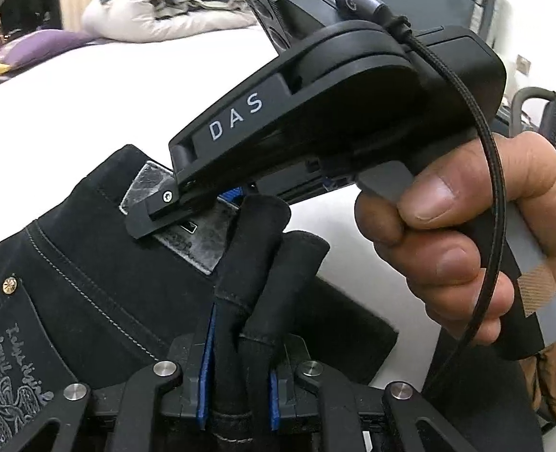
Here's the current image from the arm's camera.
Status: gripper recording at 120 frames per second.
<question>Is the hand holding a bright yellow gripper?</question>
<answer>No, the gripper is black.</answer>
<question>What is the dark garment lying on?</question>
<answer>A plain white surface.</answer>
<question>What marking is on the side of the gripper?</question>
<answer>It has light-coloured lettering that includes "DAS".</answer>
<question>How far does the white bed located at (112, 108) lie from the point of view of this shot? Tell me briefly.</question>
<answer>The white bed located at (112, 108) lies at roughly 39.6 centimetres from the camera.</answer>
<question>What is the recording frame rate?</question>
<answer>The gripper is recording at 120 frames per second.</answer>
